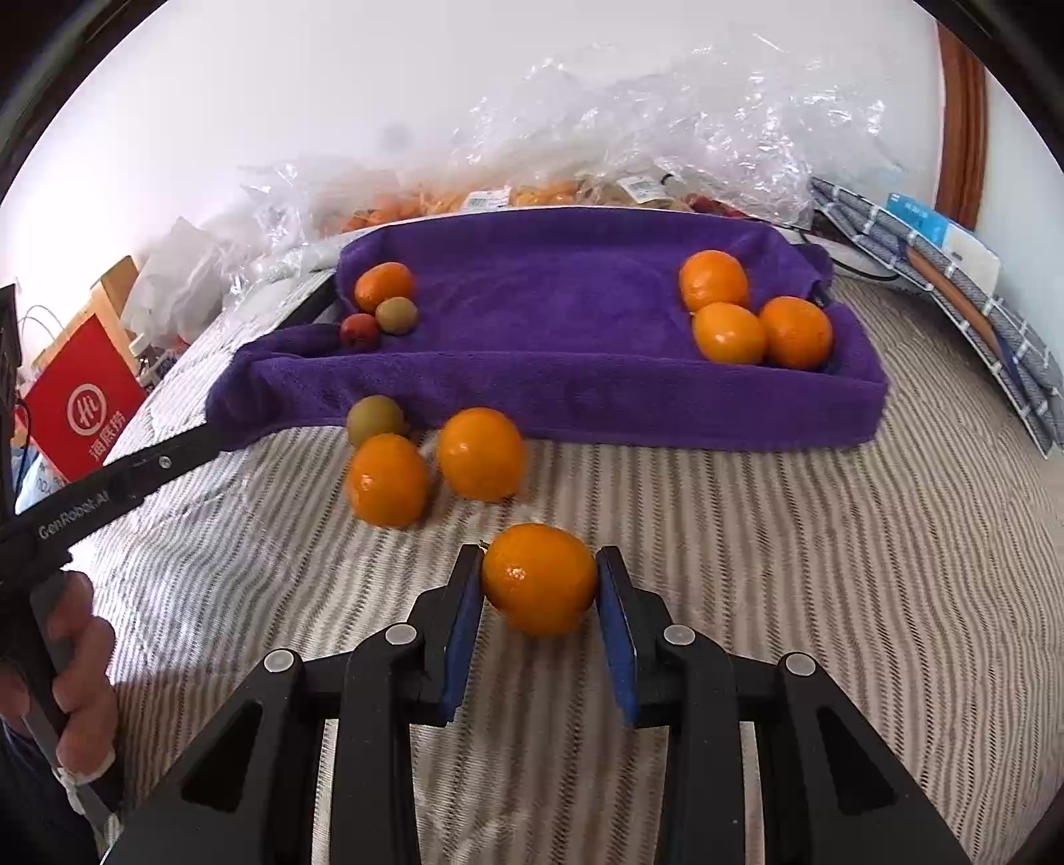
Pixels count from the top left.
open gripper how much for the small orange at <537, 571>?
(a) 0.03 m
(b) 0.01 m
(c) 0.02 m
a

Which is nearer to the camera, would you say: the purple towel or the striped bedspread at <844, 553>?
(a) the purple towel
(b) the striped bedspread
b

Depth to the small orange at <537, 571>, please.
(a) 0.35 m
(b) 0.19 m
(c) 0.10 m
(d) 0.05 m
c

